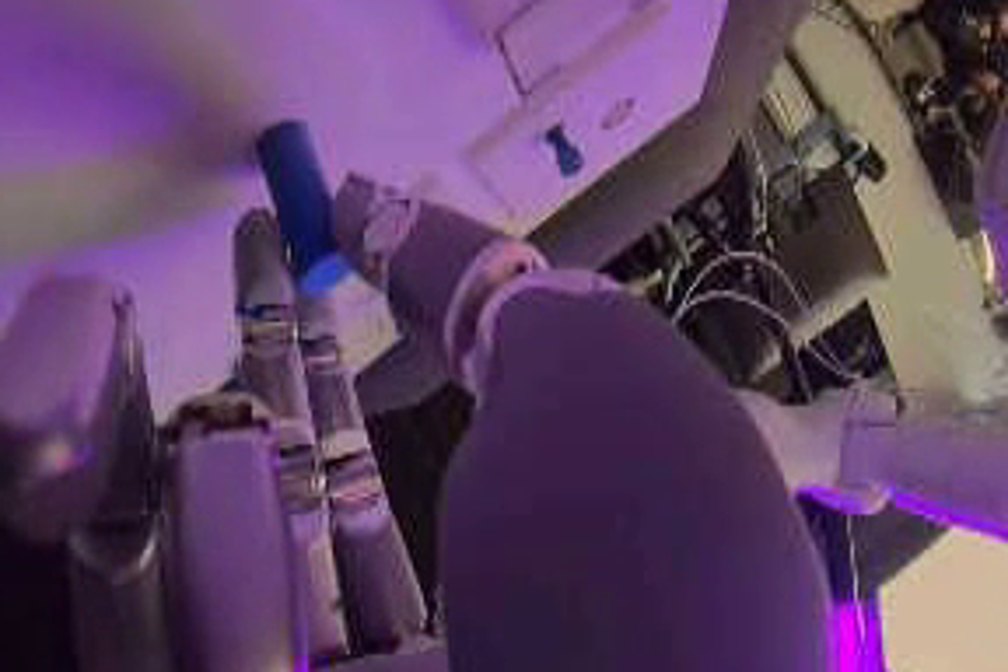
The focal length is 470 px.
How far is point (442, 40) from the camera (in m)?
0.14
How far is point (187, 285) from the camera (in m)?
0.17
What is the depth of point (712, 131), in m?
0.41
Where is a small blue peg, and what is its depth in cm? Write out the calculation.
Position in the image: (295, 197)
Edge pixels: (276, 123), (328, 286)
Size in the image = √((328 - 276)² + (286 - 123)²) = 171 px
Physical size ≈ 4.3 cm
Distance from the camera = focal length × physical size / size in the image = 470 × 4.3 / 171 = 11.8 cm
